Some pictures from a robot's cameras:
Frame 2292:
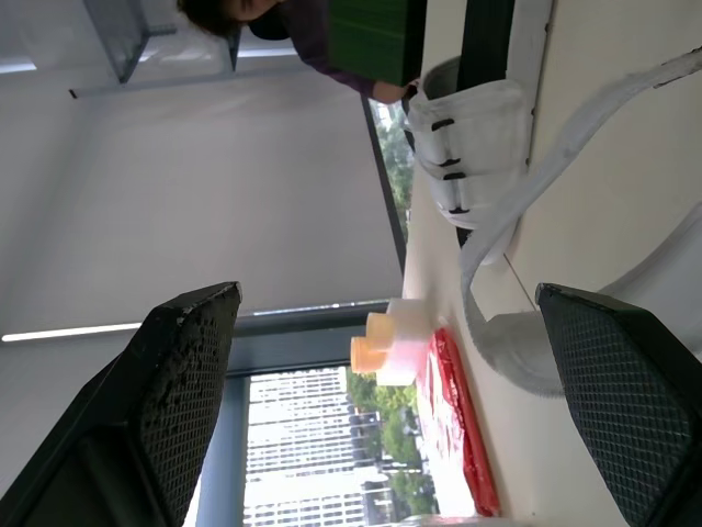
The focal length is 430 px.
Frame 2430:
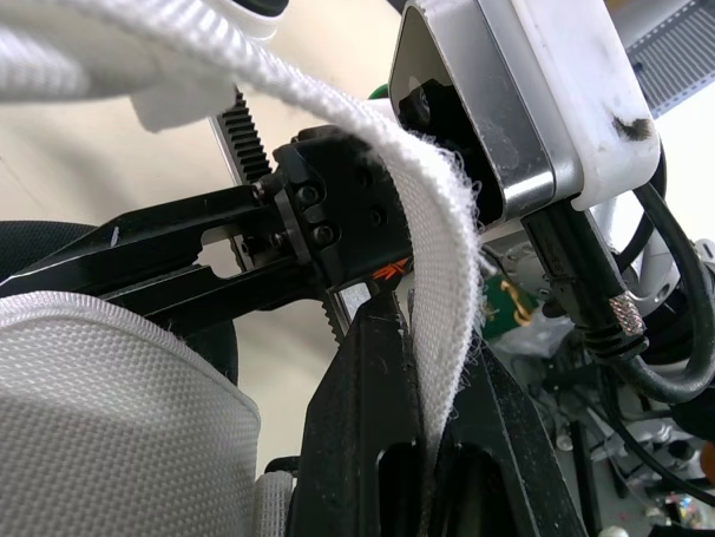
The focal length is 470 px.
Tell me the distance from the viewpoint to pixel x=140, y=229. The image puts pixel x=140, y=229 at a depth of 9.8 centimetres.
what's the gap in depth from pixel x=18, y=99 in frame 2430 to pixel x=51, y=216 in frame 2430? Compared with pixel x=18, y=99 in frame 2430, pixel x=51, y=216 in frame 2430 is farther from the lens by 7.7 centimetres.
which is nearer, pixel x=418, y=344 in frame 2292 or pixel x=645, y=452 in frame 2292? Between pixel x=418, y=344 in frame 2292 and pixel x=645, y=452 in frame 2292, the one that comes first in depth is pixel x=645, y=452 in frame 2292.
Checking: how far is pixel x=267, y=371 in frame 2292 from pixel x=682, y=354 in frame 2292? The vector from pixel x=267, y=371 in frame 2292 to pixel x=682, y=354 in frame 2292 has a length of 90.0 centimetres.
